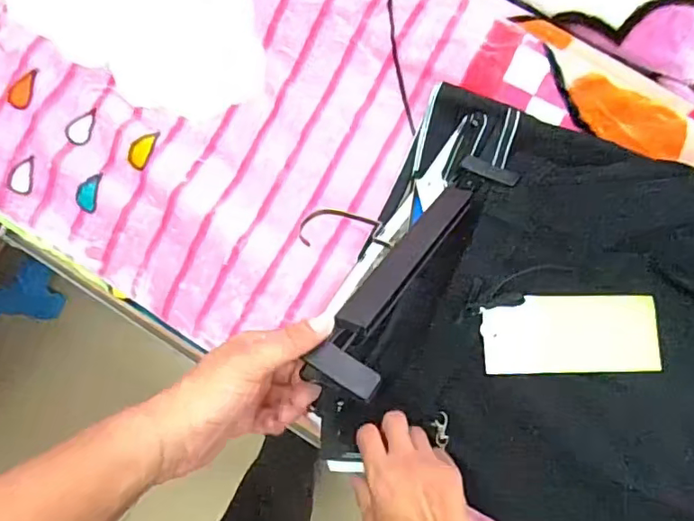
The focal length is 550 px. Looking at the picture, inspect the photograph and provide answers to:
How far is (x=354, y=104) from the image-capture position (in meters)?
0.603

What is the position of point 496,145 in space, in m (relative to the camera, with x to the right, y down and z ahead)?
(0.153, -0.117, 0.553)

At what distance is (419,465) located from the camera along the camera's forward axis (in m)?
0.468

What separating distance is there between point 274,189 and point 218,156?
74mm

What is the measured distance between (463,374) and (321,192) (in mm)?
247

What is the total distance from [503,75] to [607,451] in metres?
0.399

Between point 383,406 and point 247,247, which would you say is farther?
point 247,247

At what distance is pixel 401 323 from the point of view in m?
0.536

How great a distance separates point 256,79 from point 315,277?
22.8cm

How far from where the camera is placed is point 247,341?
0.374 meters

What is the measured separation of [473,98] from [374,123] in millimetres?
110

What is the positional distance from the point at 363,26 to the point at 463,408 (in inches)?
16.17

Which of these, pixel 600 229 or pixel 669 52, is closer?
pixel 600 229

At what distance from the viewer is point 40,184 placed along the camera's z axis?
0.657 metres

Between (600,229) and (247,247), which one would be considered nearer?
(600,229)

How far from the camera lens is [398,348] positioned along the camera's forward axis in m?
0.535

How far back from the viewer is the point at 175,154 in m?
0.630

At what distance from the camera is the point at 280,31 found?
610 mm

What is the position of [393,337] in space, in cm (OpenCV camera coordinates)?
(4.6, 7.5, 53.6)

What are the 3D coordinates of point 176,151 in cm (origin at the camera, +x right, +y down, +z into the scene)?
(-18.8, -12.1, 63.0)

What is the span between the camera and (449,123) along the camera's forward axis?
1.889 feet
